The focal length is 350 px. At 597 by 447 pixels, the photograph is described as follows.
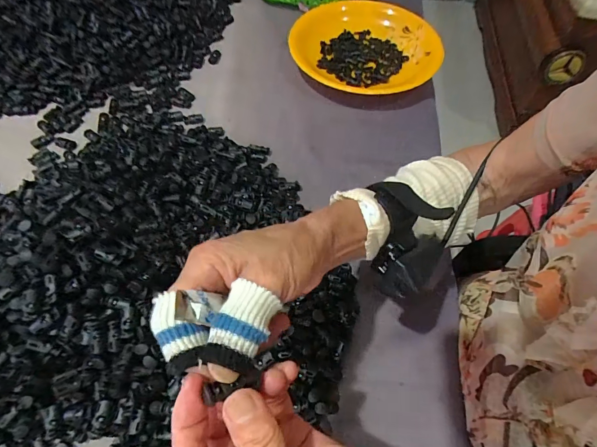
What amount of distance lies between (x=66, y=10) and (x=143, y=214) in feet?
1.370

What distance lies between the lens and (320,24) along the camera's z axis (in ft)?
2.031

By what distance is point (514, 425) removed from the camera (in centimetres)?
28.5

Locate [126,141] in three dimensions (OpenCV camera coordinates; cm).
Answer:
(-22.1, -10.6, 47.6)

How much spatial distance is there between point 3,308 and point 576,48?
1.278m

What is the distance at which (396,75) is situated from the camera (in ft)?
1.881

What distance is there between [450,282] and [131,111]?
49.9 cm

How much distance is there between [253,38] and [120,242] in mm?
440

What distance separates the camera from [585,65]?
0.947m

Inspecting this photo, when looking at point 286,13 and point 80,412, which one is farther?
point 286,13

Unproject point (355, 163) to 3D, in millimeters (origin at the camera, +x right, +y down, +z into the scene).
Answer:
(80, -84, 494)

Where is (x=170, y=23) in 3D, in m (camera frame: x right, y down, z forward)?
(-0.207, -0.328, 0.602)

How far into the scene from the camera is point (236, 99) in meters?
0.545

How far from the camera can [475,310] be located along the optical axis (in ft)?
1.242

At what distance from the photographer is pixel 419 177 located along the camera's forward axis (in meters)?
0.313

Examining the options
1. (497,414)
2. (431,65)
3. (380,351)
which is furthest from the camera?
(431,65)

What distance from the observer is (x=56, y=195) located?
39.7 cm

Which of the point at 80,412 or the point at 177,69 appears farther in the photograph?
the point at 177,69

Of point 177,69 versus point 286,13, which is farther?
point 286,13

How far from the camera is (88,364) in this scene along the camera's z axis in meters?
0.327

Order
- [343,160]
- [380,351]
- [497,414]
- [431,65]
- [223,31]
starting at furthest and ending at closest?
1. [223,31]
2. [431,65]
3. [343,160]
4. [380,351]
5. [497,414]

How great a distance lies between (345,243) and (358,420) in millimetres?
189

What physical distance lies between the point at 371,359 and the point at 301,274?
199 millimetres
